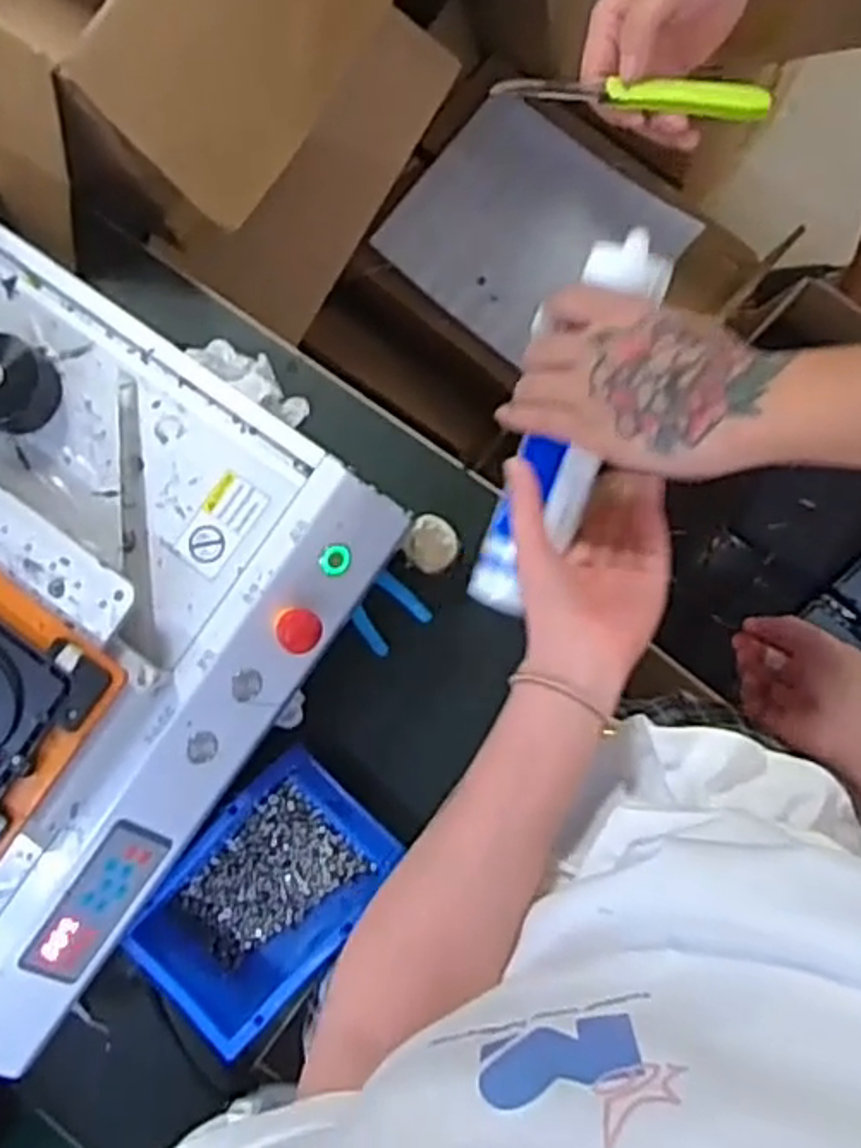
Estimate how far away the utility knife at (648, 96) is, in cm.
61.8
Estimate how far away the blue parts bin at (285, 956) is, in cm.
71.5
